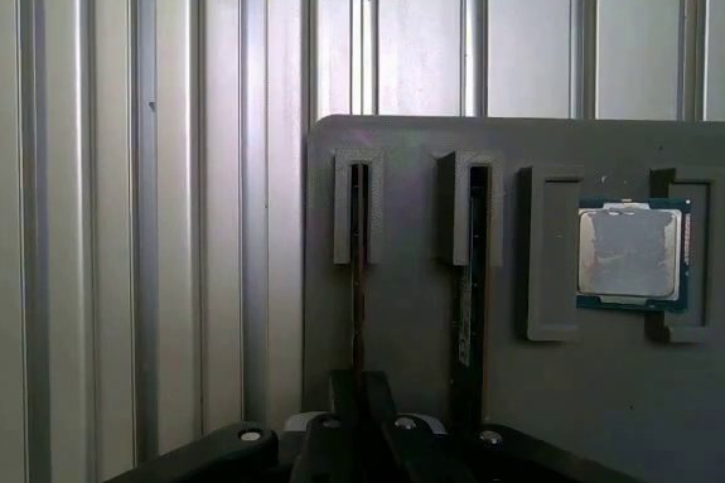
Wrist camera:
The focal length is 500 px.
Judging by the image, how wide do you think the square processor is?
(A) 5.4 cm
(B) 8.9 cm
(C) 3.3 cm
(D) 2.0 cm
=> C
